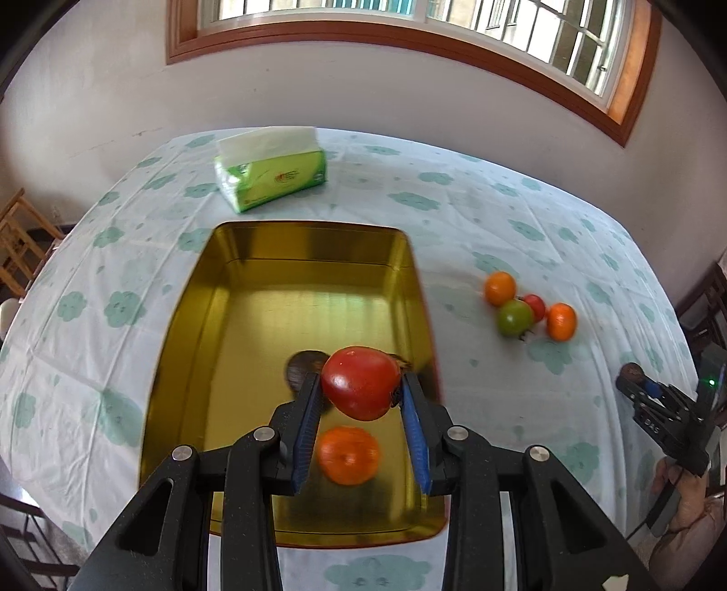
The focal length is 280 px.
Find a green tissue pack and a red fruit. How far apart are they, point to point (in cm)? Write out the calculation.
Green tissue pack: pixel (263, 165), depth ≈ 28.6 cm
Red fruit: pixel (359, 378), depth ≈ 10.9 cm
Difference in the image plane ≈ 22.9 cm
Depth difference = 28.6 - 10.9 = 17.7 cm
Distance = √(difference in the image plane² + depth difference²) = √(22.9² + 17.7²) = 28.9 cm
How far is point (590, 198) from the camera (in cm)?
70.9
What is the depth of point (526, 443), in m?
0.184
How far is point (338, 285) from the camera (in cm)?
25.6
